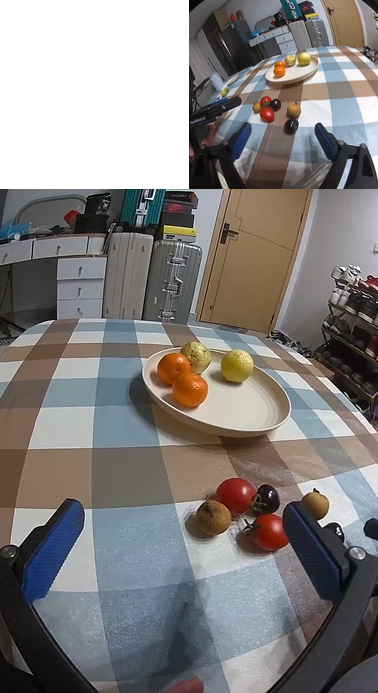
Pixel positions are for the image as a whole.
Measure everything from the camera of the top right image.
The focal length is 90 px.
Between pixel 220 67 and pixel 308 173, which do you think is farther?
pixel 220 67

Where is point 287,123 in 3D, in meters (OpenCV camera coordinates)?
(0.007, 0.049, 0.147)

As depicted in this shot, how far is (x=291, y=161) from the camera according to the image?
0.109 meters

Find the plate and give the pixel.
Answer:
[313,68]

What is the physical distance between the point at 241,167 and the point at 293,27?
1863 millimetres

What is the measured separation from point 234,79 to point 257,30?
1692 mm

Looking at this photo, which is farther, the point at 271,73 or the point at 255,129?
the point at 271,73

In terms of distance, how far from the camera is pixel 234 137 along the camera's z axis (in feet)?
0.241

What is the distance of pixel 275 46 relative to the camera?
2094mm

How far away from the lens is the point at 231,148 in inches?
2.30

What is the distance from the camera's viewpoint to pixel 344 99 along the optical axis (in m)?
0.159

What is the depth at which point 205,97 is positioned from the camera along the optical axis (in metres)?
0.901

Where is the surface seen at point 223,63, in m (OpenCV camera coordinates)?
(-1.919, -1.046, 2.300)

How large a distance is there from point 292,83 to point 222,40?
2.727 m

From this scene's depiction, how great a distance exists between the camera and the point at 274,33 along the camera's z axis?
1489mm

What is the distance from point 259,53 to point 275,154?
2325 millimetres

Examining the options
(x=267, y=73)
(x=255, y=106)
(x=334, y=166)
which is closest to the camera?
(x=334, y=166)

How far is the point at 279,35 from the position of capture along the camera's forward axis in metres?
1.506
